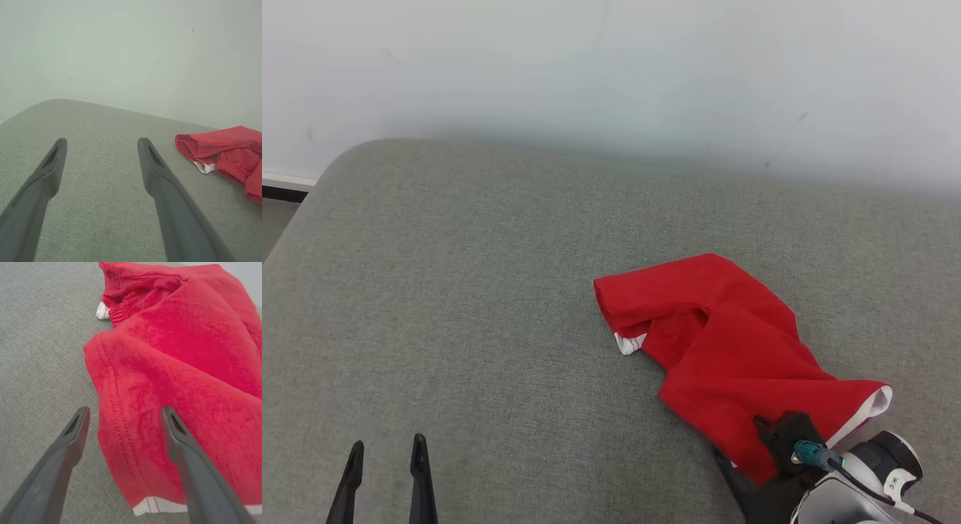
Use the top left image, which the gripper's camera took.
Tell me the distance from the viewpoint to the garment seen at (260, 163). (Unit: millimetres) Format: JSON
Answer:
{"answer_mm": 291}
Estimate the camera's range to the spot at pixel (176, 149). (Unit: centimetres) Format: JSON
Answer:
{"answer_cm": 36.0}
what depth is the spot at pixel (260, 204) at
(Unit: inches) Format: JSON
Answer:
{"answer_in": 10.8}
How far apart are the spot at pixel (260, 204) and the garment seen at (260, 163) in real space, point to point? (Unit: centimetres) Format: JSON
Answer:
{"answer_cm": 6.0}
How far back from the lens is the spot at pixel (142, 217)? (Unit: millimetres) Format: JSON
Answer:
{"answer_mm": 224}
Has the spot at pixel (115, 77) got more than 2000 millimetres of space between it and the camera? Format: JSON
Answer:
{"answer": false}
